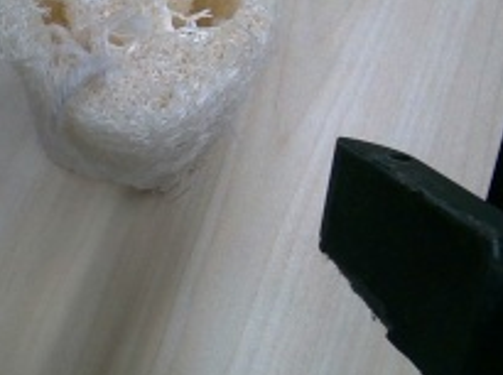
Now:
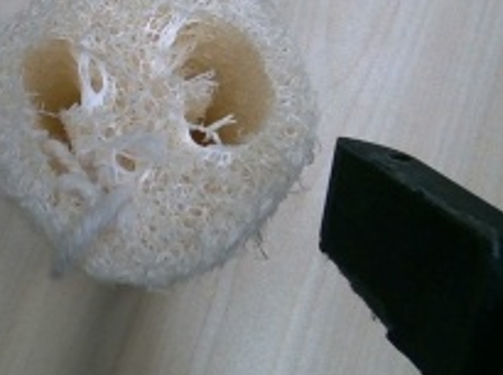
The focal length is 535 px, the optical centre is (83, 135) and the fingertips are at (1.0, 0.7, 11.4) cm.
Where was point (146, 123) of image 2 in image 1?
[134, 9]
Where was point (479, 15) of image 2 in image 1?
out of view
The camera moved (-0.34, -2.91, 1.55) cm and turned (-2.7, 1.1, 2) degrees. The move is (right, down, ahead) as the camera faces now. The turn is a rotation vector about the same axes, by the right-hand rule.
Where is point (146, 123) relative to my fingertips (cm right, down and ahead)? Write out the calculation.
Same point in image 1: (134, 9)
Lens distortion: small
Without the rotation = (134, 9) rotated by (2.7, -1.1, -2) degrees = (119, -19)
Disparity in y = -19 - 123 = -142 px
Pixels from centre = -19 - 135 = -154 px
Depth = (focal length * move down - pixels from centre * move ahead) / disparity = (535 * (-2.91) - (-154) * 1.55) / (-142) = (-1556.85 - (-238.7)) / (-142) = -1318.15 / (-142) = 9.3 cm
Right of the camera = (x - centre x) * depth / focal length = (146 - 83) * 9.3 / 535 = 1.1 cm
Down from the camera = (y - centre y) * depth / focal length = (123 - 135) * 9.3 / 535 = -0.2 cm
Offset = (right, down, depth) - fingertips = (1.1, -0.2, 9.3) - (1.0, 0.7, 11.4) = (0.1, -0.9, -2.1) cm
Between the fingers? maybe
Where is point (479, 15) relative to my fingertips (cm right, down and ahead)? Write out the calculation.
Same point in image 1: out of view, so can't triangulate
Estimated depth: about 17.7 cm
Right of the camera: about 13.3 cm
Down from the camera: about -4.0 cm
Offset = (right, down, depth) - fingertips = (13.3, -4.0, 17.7) - (1.0, 0.7, 11.4) = (12.3, -4.7, 6.3) cm
Between the fingers? no
